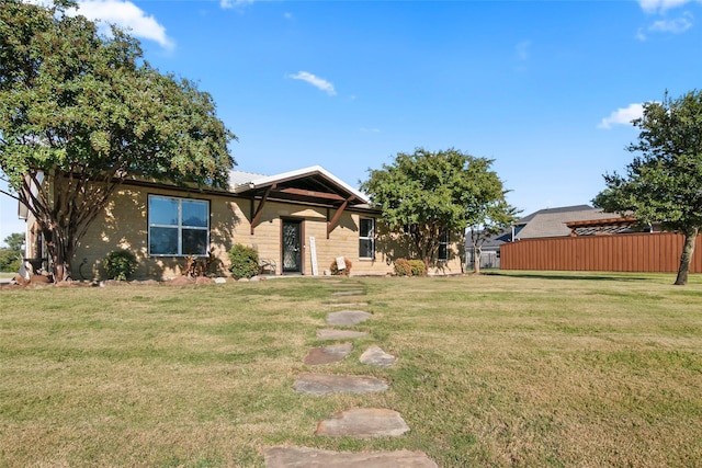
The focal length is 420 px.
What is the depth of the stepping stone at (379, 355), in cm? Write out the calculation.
Opposite edges: (360, 355), (396, 361)
Physical span ≈ 35.4 cm
Span in the image = sqrt((396 - 360)^2 + (361 - 355)^2) = 36 px
Distance from the camera = focal length * physical span / span in the image = 420 * 35.4 / 36 = 413.0 cm
